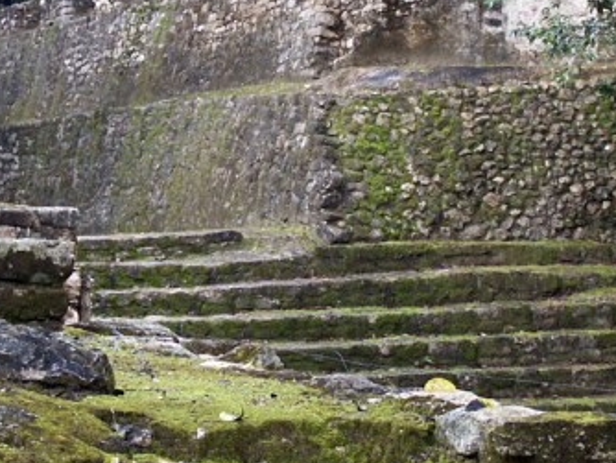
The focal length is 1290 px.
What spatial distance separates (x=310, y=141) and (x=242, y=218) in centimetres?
133

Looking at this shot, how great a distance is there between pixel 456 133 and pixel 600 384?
3.76 metres

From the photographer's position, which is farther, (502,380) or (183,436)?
(502,380)

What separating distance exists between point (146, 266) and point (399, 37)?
4774 mm

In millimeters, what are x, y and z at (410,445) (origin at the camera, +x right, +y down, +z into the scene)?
(296, 619, 3813)

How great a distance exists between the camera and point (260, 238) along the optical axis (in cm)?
1284

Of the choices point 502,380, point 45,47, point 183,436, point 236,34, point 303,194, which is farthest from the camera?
point 45,47

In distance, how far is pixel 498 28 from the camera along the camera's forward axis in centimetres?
1484

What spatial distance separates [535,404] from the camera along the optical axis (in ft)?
32.3

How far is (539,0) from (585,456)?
1181 centimetres

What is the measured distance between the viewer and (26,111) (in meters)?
19.6

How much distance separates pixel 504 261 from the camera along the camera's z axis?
12643 millimetres

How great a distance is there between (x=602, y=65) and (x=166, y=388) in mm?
10380

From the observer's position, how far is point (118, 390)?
13.9 ft

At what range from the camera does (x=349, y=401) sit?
4314 millimetres

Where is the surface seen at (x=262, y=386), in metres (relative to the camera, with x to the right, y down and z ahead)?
(-0.16, 0.54, 4.60)

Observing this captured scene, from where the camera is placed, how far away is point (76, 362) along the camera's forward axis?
13.3 ft

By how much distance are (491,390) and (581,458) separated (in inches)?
281

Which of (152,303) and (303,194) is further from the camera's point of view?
(303,194)

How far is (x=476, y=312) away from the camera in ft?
36.8

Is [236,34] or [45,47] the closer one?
[236,34]

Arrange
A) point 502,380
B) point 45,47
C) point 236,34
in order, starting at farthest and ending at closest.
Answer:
1. point 45,47
2. point 236,34
3. point 502,380

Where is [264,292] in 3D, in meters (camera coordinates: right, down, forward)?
(-0.37, 0.52, 11.14)
